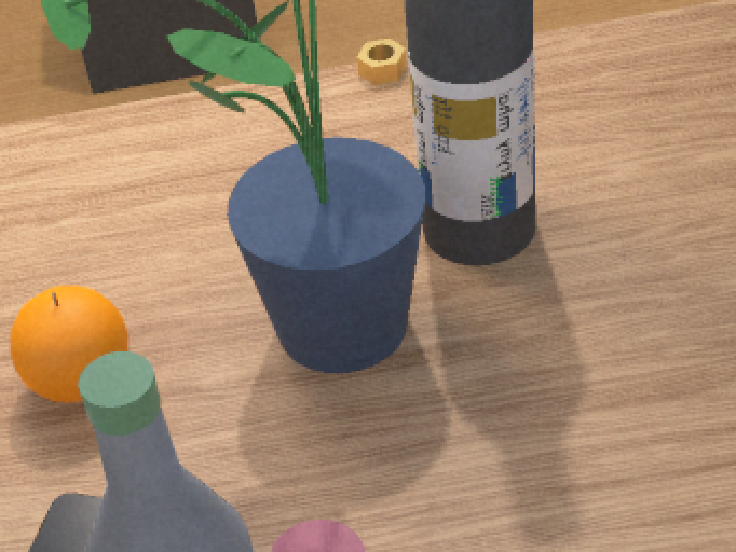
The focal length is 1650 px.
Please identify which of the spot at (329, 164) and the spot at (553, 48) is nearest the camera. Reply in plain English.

Of the spot at (329, 164) and the spot at (553, 48), nearest the camera position is the spot at (329, 164).

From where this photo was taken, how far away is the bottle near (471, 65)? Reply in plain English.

The camera sees the bottle near (471, 65) at a depth of 39.3 in.

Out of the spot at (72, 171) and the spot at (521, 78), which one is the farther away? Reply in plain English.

Of the spot at (72, 171) and the spot at (521, 78), the more remote from the camera is the spot at (72, 171).

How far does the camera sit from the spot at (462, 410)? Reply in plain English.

From the lens, the spot at (462, 410) is about 40.1 in away.

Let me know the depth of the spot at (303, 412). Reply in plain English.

The estimated depth of the spot at (303, 412) from the camera is 40.5 in.

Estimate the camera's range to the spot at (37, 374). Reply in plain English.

The z-distance from the camera to the spot at (37, 374) is 39.8 in.

